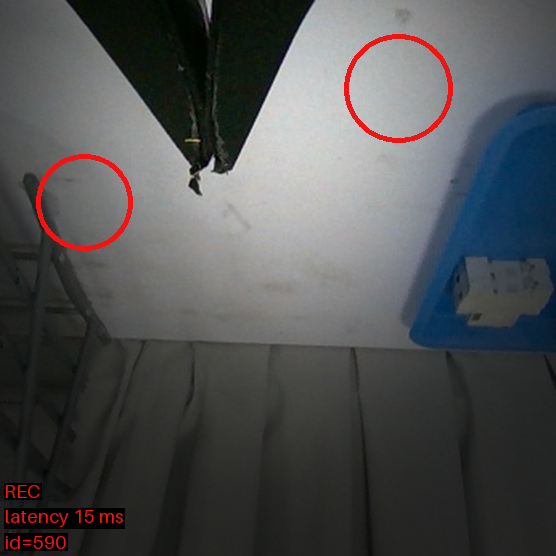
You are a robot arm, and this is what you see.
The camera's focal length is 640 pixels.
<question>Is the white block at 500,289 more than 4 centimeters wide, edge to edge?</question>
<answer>yes</answer>
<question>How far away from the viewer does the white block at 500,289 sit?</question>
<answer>55.7 centimeters</answer>
